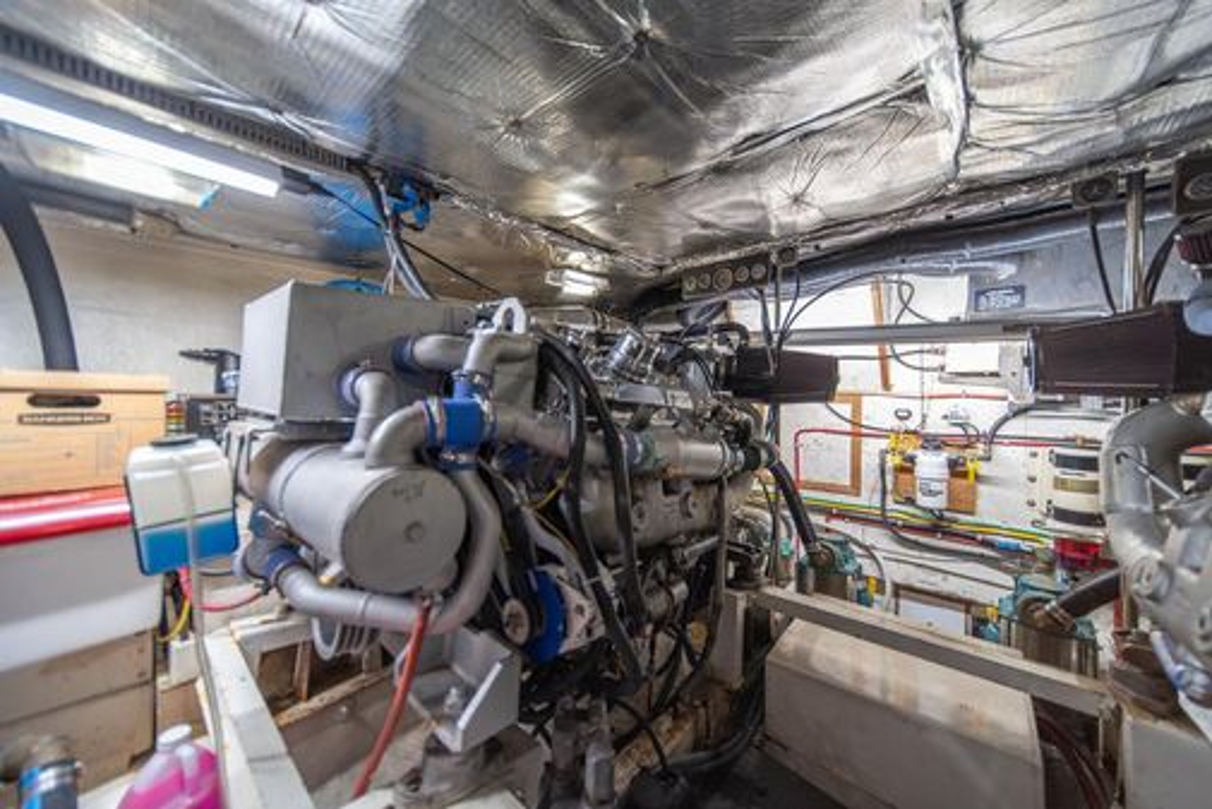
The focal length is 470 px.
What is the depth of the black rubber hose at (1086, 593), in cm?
109.5
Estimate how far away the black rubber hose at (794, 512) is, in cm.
162.5
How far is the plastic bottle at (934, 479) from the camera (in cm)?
274.4
